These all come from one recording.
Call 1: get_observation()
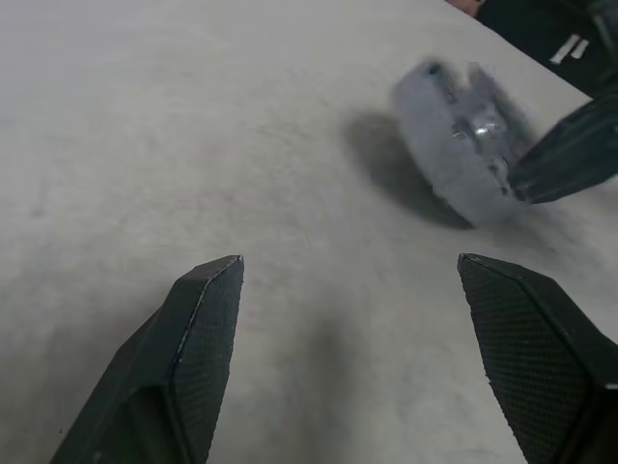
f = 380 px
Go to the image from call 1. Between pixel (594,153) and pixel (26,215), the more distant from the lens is pixel (594,153).
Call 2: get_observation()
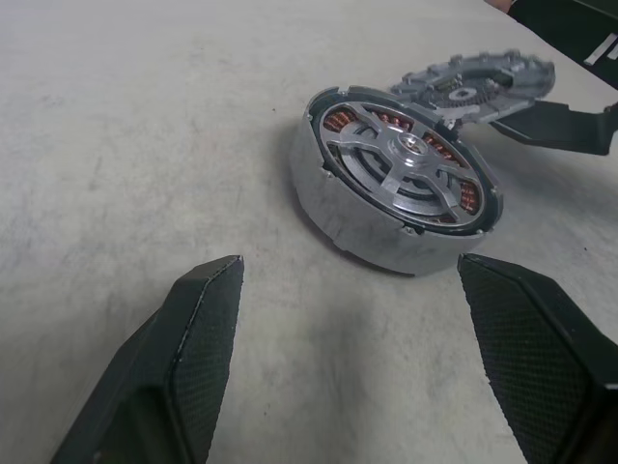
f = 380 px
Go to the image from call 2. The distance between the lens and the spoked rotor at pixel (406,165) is 156 mm.
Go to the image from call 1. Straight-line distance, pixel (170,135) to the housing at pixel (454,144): 126 mm.
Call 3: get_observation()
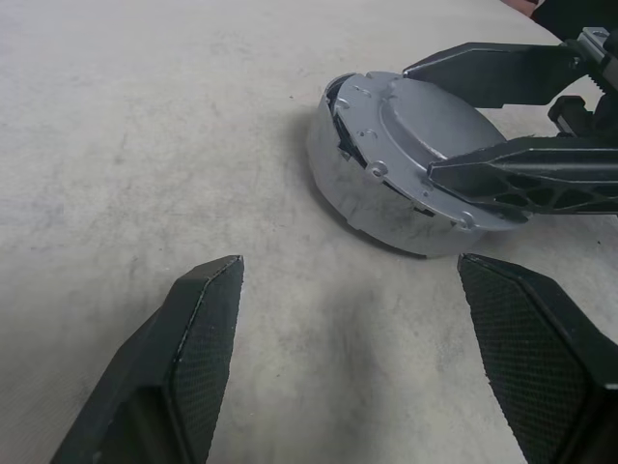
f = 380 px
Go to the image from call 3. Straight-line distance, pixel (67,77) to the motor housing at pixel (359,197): 126 mm.
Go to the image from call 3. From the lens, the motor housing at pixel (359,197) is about 136 mm away.
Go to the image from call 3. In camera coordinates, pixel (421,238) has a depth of 138 mm.
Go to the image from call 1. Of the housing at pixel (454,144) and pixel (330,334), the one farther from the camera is the housing at pixel (454,144).
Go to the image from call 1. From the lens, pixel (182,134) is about 165 mm away.
